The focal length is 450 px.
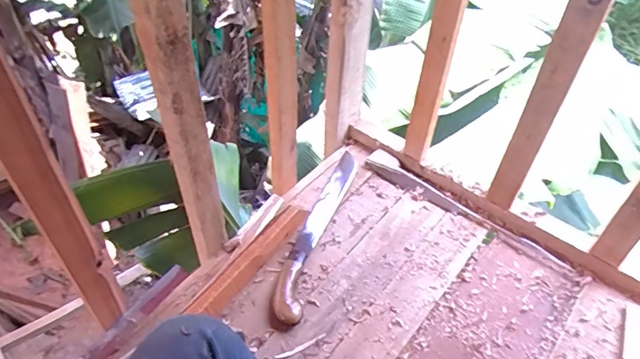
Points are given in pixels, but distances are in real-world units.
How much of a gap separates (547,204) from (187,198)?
1110mm

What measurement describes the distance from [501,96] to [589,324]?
105.0cm

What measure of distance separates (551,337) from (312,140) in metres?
1.413

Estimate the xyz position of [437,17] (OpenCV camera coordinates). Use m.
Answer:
(0.199, -0.274, 0.753)

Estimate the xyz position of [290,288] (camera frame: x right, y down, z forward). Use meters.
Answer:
(-0.050, 0.185, 0.756)

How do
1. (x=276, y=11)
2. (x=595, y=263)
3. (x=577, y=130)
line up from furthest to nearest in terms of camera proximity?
(x=577, y=130), (x=595, y=263), (x=276, y=11)

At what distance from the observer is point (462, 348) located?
71.5 cm

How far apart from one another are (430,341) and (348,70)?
54.0 cm

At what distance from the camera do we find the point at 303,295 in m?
0.774

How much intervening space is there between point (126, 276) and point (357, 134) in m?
1.426

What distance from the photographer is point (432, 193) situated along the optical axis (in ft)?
3.038

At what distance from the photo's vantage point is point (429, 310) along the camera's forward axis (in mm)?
758

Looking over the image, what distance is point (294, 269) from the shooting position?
793 mm

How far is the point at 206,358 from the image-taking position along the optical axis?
0.460m

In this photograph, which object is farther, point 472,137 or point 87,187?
point 472,137

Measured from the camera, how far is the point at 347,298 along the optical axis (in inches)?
30.46

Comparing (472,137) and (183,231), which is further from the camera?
(472,137)

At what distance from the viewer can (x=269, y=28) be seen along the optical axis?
0.707 meters

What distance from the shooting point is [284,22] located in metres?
0.715

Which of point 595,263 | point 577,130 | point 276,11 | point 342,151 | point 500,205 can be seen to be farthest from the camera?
point 577,130

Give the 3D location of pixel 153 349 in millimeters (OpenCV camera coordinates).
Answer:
(-172, 176, 461)

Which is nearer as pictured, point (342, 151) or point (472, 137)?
point (342, 151)

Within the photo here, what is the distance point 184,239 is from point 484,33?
1273 mm
